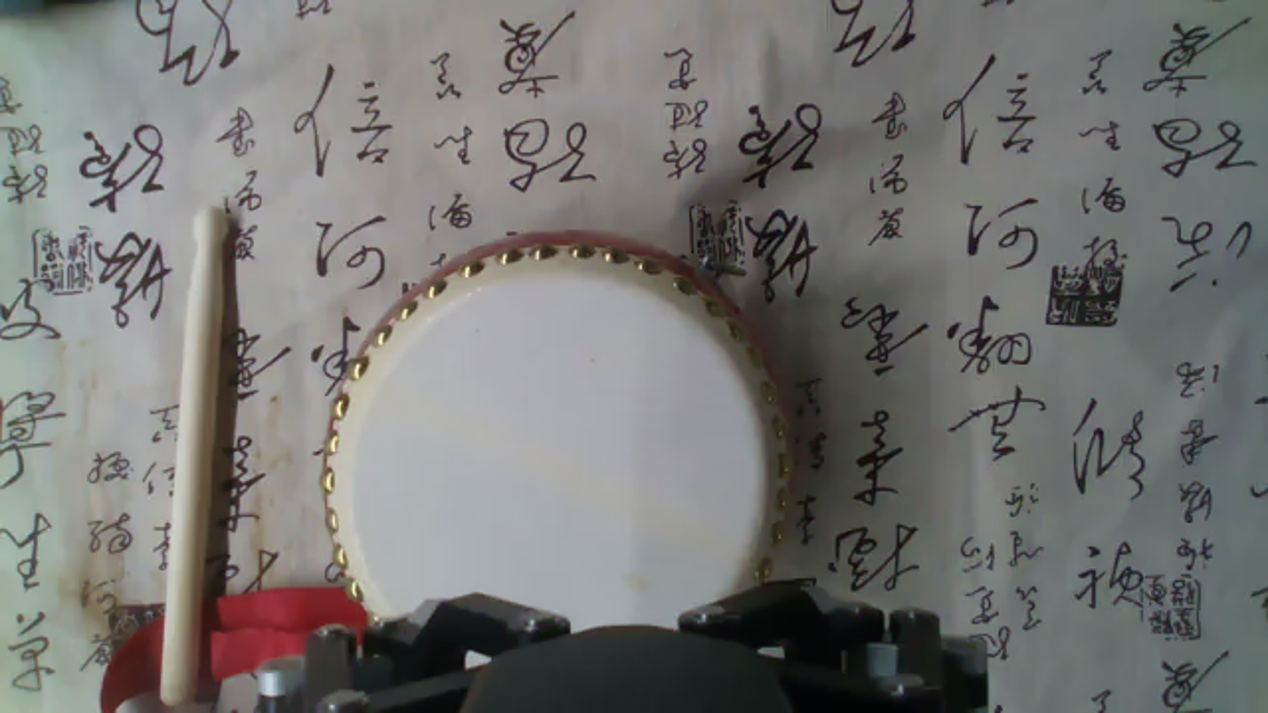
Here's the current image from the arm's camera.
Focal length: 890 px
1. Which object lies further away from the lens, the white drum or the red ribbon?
red ribbon
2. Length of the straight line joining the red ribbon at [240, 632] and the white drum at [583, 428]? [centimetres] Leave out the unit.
21.8
